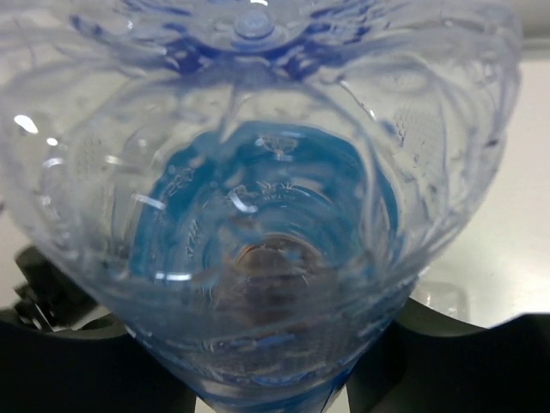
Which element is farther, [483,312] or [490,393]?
[483,312]

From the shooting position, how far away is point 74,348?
0.032m

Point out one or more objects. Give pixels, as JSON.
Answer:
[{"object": "blue-capped bottle", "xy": [257, 215]}]

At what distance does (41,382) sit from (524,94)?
577 mm

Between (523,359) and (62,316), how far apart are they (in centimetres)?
51.8

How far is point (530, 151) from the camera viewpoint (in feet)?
1.431

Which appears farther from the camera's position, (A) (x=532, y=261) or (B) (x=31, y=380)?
(A) (x=532, y=261)

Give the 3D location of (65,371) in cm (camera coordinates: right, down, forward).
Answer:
(-2.0, 1.5, 3.1)

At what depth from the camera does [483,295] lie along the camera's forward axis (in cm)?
43.1

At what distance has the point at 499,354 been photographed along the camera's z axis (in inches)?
1.25

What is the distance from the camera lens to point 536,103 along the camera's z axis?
44.4 centimetres

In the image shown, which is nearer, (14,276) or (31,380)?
(31,380)

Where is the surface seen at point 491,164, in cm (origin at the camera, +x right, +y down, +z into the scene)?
(27.4, -6.0, 43.6)

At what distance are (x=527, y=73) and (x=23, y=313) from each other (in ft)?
2.384

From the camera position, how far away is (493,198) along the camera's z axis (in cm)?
44.8

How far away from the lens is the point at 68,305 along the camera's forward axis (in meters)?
0.436

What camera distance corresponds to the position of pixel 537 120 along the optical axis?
439 millimetres
